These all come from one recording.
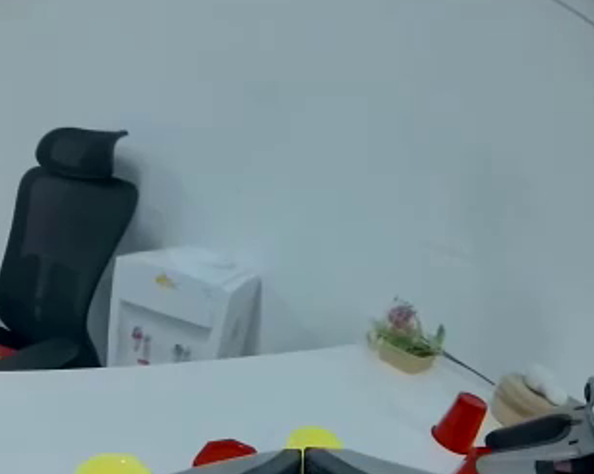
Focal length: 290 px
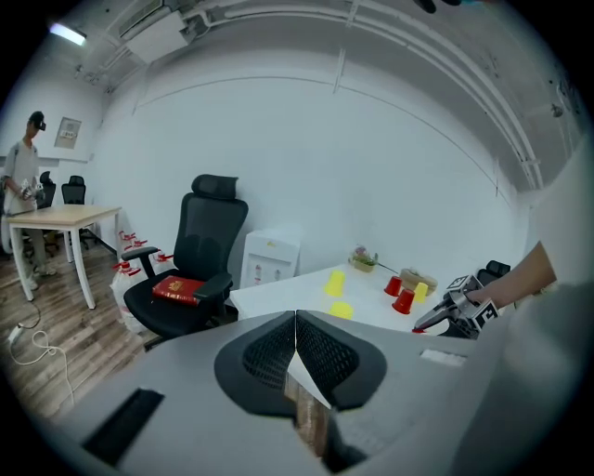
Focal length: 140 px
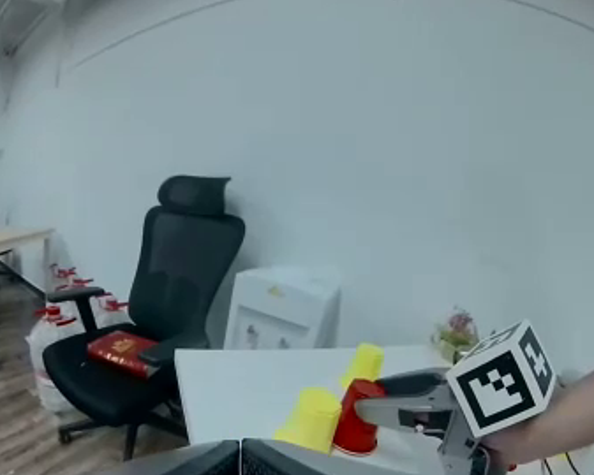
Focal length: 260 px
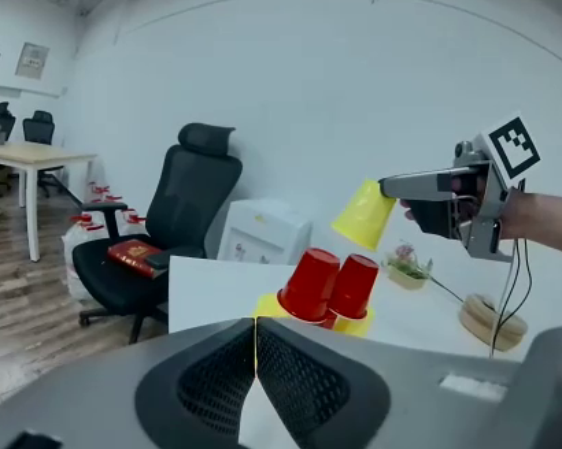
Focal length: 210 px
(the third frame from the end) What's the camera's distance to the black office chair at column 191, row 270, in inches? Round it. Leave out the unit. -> 33
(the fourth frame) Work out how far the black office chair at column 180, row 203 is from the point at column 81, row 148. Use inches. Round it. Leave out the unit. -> 91
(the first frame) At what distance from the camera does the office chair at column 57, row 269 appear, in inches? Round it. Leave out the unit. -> 29
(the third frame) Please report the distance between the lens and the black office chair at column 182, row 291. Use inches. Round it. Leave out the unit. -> 39
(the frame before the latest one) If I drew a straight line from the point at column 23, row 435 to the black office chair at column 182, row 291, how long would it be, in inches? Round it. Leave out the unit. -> 40
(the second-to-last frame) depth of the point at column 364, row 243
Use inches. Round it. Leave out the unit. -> 40
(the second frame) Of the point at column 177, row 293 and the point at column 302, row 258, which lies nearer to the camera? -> point at column 177, row 293
